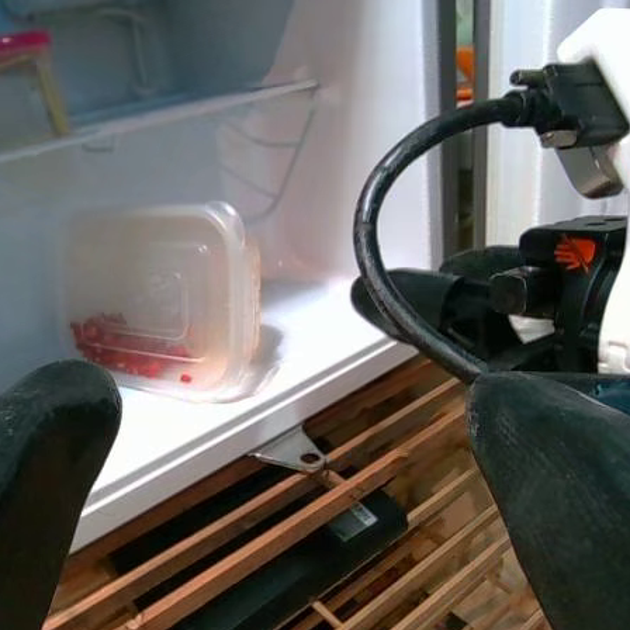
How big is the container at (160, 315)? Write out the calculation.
Actual size ≈ 13.3 cm
Endpoints: (160, 207), (160, 391)
Apparent size = 391 − 207 = 184 px
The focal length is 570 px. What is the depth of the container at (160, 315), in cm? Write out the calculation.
Distance from the camera = focal length × actual size / apparent size = 570 × 13.3 / 184 = 41.2 cm
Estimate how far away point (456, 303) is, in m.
0.20
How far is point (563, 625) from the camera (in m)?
0.07
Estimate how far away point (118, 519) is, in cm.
34.6
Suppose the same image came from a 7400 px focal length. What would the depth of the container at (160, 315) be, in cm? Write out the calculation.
Distance from the camera = focal length × actual size / apparent size = 7400 × 13.3 / 184 = 534.9 cm
